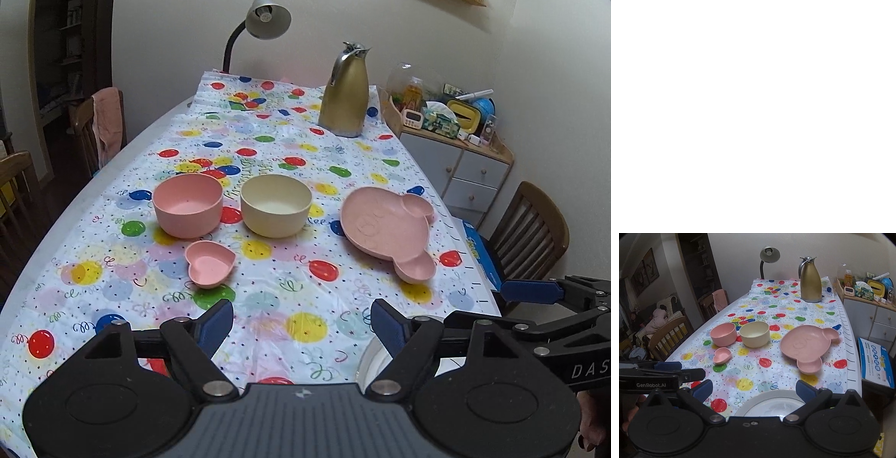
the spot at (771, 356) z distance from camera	16.1 in.
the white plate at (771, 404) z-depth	10.6 in.
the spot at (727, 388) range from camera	13.7 in.
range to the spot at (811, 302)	26.8 in.
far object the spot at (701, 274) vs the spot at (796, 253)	The spot at (701, 274).
